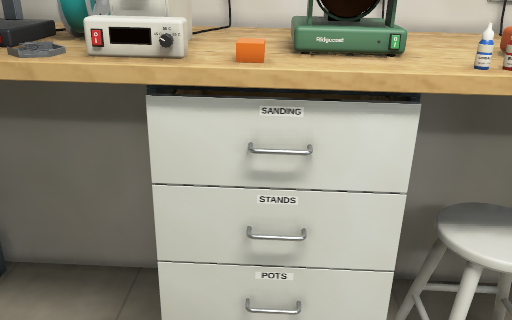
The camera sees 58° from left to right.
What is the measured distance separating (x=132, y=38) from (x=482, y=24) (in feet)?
3.30

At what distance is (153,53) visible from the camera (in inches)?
32.61

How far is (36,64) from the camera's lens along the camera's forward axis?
0.79 meters

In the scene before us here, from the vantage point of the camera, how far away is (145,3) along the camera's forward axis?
844 mm

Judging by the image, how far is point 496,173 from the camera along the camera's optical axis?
1474 millimetres

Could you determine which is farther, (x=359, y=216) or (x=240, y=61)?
(x=359, y=216)

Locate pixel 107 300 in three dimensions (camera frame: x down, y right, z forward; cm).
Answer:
(46.2, -48.8, 150.6)

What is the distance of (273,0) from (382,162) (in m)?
0.67

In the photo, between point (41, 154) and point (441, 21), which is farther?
point (41, 154)

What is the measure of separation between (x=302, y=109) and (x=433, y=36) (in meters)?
0.60

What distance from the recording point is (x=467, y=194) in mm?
1507

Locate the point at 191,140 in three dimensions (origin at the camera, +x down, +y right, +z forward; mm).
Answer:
(-37, -121, 859)

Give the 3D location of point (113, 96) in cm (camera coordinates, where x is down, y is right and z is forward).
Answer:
(-19.9, -44.6, 143.4)

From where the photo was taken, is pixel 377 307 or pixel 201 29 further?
pixel 201 29

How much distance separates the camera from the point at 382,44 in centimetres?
89.1

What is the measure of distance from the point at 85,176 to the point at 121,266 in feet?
1.21

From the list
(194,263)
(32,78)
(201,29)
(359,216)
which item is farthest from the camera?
(201,29)

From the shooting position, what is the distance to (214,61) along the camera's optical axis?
82.2 centimetres

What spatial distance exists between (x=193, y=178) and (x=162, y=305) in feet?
1.05

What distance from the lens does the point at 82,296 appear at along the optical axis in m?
1.52

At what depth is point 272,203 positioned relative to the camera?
2.958 ft

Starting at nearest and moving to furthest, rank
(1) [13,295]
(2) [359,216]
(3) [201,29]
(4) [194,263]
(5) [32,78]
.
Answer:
(5) [32,78], (2) [359,216], (4) [194,263], (3) [201,29], (1) [13,295]

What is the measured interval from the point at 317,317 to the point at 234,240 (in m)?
0.26
